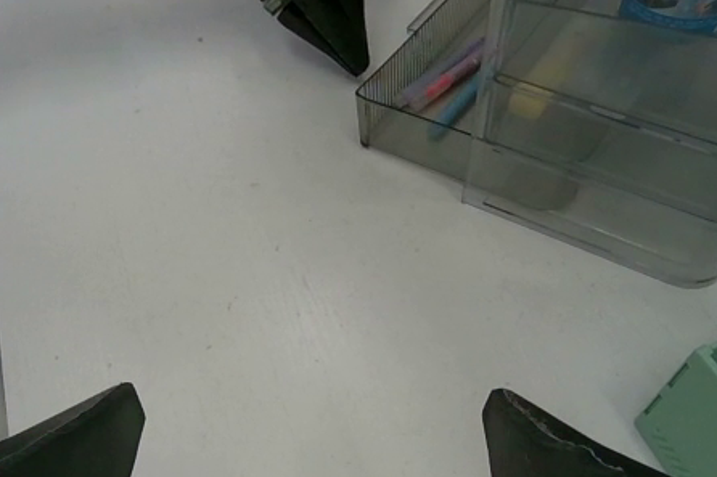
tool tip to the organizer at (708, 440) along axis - 7 centimeters
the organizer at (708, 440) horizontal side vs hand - right
